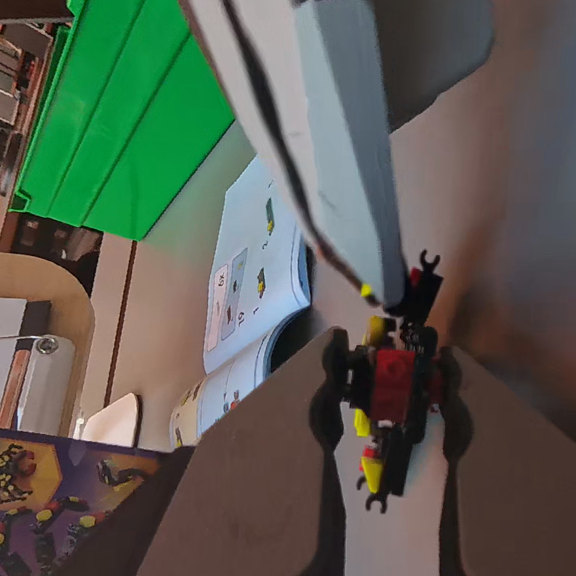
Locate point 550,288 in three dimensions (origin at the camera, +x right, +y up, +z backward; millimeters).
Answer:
(70, 0, -131)

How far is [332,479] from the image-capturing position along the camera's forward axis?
84mm

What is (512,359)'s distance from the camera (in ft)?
0.436

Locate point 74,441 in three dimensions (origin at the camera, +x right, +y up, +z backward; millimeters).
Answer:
(-103, -81, -280)

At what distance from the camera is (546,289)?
0.132 metres

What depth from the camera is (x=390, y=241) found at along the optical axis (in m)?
0.127

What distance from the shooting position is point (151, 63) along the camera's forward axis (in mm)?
378

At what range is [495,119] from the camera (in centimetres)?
17.4

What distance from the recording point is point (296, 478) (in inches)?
3.33

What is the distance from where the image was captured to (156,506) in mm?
83

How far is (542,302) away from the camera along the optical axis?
131mm
